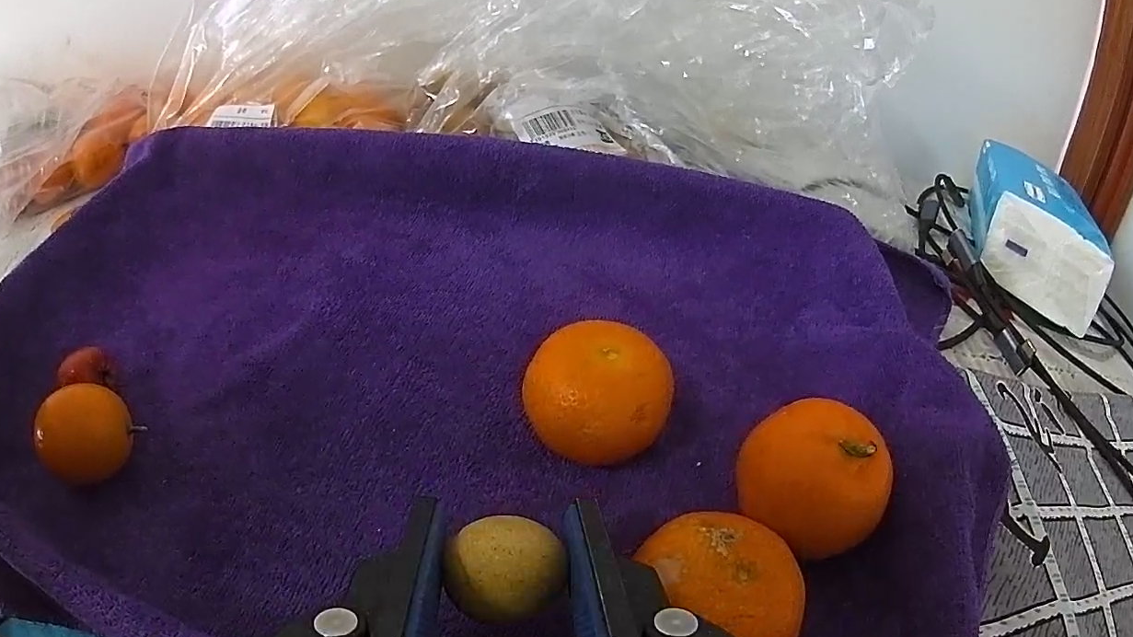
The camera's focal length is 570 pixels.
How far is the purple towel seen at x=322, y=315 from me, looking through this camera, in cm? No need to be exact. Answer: around 19 centimetres
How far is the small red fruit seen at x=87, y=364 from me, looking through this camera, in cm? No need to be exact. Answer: around 15 centimetres
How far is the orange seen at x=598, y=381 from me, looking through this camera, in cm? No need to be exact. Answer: around 14 centimetres
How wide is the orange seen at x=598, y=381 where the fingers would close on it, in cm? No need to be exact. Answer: around 4 centimetres
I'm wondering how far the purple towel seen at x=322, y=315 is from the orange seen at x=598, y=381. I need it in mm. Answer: around 105 millimetres
